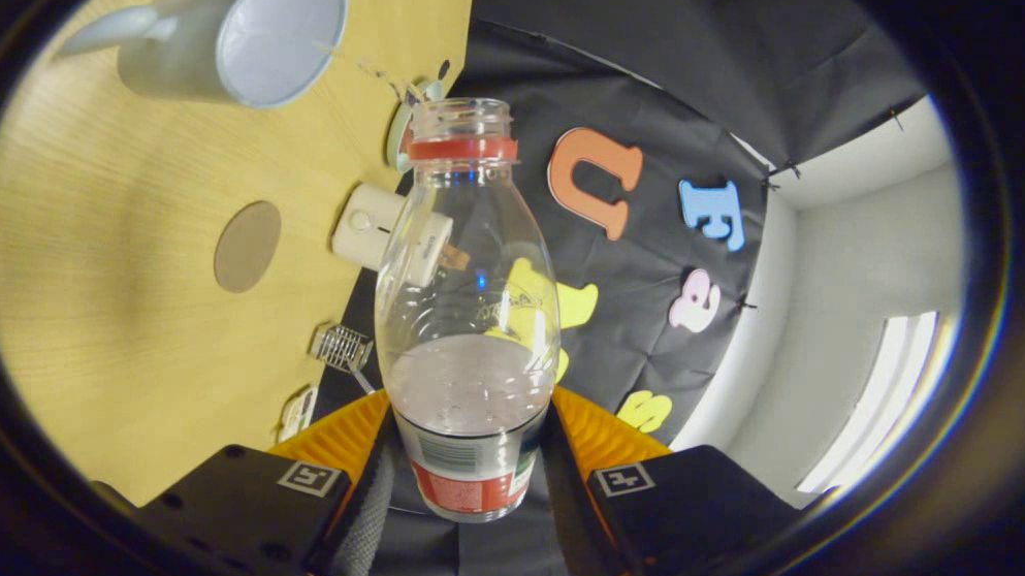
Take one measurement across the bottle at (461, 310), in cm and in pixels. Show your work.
Real span: about 5.4 cm
Opposite edges: (375, 310), (557, 310)
Apparent span = 557 - 375 = 182 px
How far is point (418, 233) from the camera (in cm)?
9.0
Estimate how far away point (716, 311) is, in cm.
108.6
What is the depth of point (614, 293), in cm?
96.3
